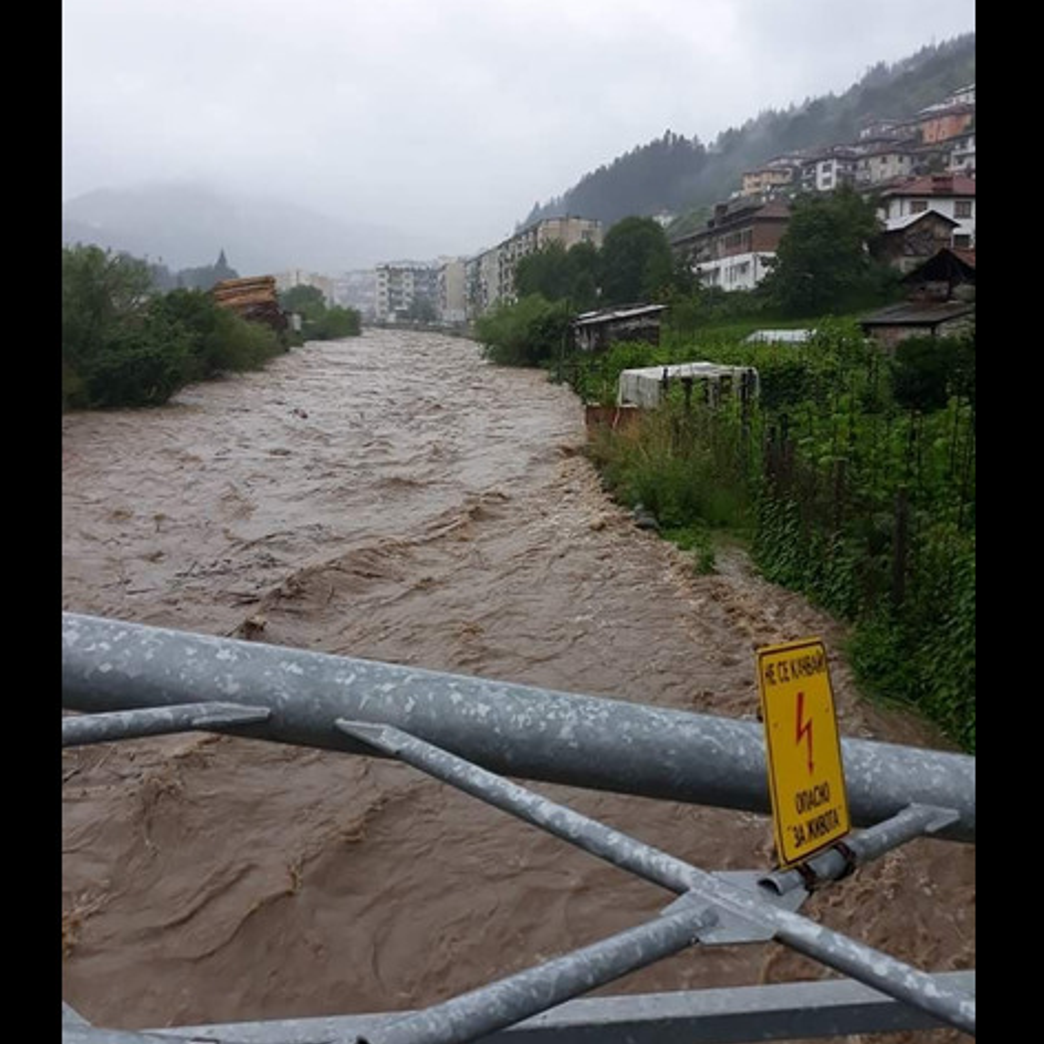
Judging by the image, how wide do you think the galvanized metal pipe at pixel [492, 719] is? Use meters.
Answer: 0.11
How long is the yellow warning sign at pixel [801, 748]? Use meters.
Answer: 0.24
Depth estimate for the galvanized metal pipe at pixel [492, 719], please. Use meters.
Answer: 1.66
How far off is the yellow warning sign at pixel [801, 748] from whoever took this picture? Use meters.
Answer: 1.31
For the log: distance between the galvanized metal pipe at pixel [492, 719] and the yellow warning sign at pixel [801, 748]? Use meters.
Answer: 0.50
